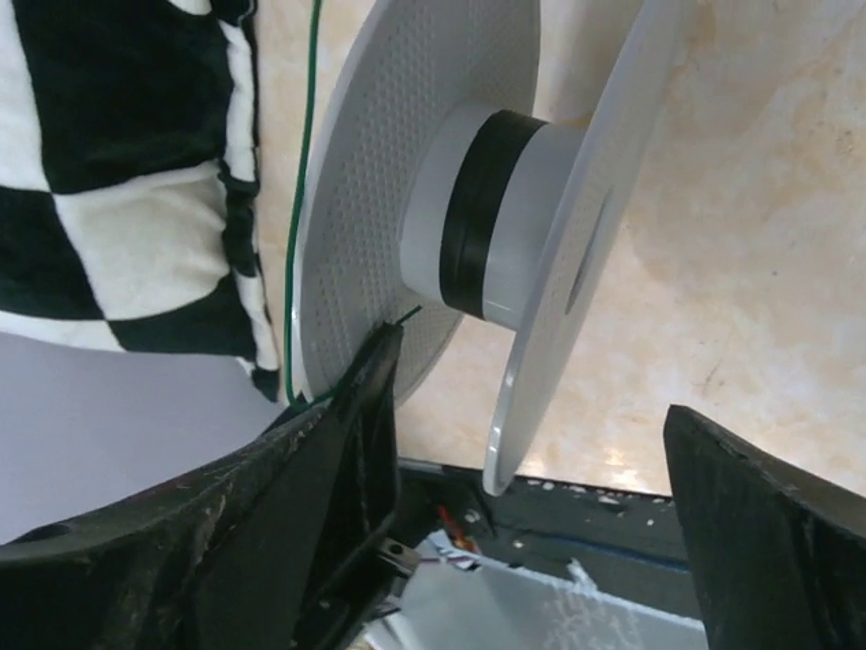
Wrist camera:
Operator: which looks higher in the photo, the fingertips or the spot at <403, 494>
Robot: The fingertips are higher in the photo.
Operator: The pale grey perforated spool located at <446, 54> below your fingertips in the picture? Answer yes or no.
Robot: No.
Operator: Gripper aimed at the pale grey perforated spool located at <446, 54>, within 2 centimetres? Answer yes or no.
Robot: No
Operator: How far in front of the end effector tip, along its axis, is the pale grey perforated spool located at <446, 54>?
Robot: Close to 4.1 inches.
